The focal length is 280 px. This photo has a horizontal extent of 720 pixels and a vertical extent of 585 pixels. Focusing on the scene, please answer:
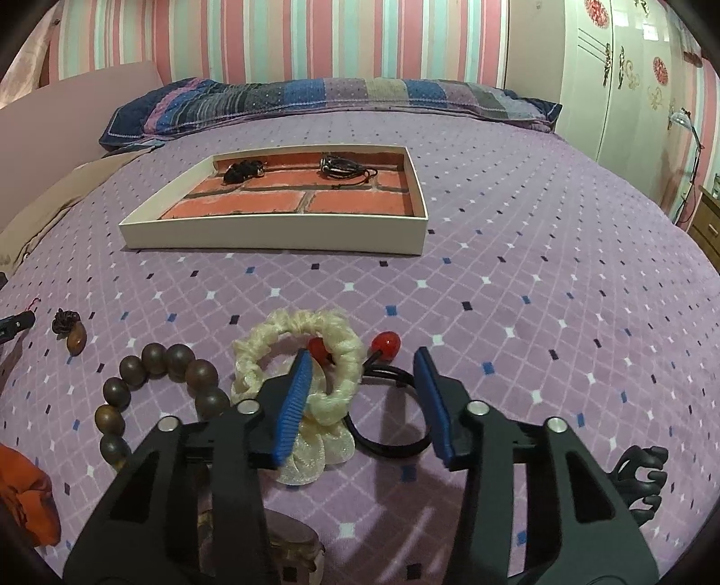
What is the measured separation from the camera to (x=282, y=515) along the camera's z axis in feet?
0.295

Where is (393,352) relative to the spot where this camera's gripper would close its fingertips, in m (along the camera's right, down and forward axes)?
(0.017, -0.001, 0.019)

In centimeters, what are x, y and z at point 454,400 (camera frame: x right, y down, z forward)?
(3.0, 3.6, 7.8)

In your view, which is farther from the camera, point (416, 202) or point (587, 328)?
point (416, 202)

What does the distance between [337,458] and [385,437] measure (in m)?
0.027

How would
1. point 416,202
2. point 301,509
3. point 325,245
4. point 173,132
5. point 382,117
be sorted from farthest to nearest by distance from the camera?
1. point 173,132
2. point 382,117
3. point 416,202
4. point 325,245
5. point 301,509

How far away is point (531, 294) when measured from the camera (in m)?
0.194

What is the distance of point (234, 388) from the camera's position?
125 mm

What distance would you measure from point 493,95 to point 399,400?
4.943 ft

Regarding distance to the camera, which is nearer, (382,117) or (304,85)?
(382,117)

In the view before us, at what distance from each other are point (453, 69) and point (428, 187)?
1628 millimetres

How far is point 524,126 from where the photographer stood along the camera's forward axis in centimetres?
98.9

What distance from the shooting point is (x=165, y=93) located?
3.016ft

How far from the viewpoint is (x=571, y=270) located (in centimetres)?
22.0

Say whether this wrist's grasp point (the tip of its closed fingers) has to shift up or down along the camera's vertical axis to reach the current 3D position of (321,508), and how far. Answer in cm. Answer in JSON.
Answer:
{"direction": "down", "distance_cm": 6.2}

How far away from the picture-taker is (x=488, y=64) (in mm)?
1228

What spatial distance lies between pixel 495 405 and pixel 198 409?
15.7 centimetres

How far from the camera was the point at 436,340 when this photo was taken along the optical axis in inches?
6.45

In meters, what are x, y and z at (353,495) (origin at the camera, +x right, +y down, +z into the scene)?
(-0.003, 0.094, 0.099)

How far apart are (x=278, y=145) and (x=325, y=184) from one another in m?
0.280

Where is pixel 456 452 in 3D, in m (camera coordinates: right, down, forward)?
(0.025, 0.043, 0.060)

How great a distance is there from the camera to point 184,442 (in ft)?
0.194

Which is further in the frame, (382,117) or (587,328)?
(382,117)

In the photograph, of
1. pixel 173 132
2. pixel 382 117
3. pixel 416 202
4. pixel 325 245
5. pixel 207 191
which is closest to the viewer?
pixel 325 245

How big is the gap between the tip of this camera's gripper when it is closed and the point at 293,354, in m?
0.048

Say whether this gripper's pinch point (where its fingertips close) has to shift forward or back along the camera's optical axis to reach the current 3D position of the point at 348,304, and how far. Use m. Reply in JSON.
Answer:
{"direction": "forward", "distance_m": 0.058}

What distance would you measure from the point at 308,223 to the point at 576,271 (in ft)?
0.863
